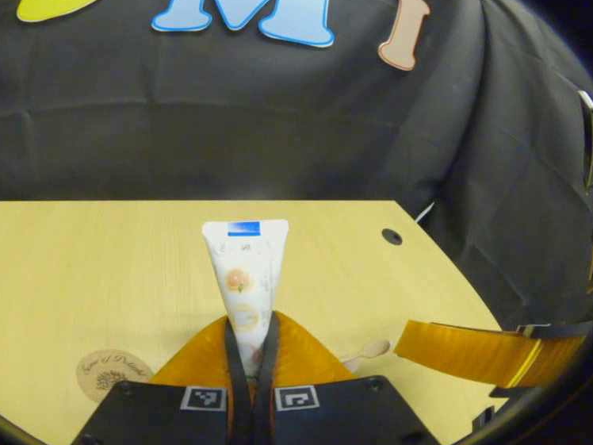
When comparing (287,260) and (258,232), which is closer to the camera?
(258,232)

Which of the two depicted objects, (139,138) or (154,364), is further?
(139,138)

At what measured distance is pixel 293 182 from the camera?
749 mm

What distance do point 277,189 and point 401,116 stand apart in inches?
19.34

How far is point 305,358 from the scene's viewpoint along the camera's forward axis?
0.098 m

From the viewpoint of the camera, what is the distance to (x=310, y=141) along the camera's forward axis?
67.2cm

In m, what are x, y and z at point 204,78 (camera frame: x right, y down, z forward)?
(-0.196, -0.378, 0.460)

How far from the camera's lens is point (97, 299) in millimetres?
253

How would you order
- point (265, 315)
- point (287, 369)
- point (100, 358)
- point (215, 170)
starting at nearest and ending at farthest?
point (287, 369)
point (265, 315)
point (100, 358)
point (215, 170)

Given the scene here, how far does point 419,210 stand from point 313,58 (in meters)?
0.864

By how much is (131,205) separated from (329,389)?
20.16 inches

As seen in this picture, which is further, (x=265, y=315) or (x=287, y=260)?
(x=287, y=260)

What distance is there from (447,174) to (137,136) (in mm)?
1102

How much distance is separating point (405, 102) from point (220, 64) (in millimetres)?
572

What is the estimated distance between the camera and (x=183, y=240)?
0.407 m

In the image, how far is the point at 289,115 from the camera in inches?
23.60

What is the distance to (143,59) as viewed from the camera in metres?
0.367

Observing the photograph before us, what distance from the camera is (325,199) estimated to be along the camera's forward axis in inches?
33.04

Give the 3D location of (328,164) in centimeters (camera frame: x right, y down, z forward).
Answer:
(10.2, -19.7, 74.6)

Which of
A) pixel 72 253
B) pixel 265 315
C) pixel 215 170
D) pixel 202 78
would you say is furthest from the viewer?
pixel 215 170

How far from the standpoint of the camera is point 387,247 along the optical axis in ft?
1.871

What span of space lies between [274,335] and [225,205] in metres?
0.449

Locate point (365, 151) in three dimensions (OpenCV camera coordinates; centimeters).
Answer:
(22.6, -25.1, 75.4)
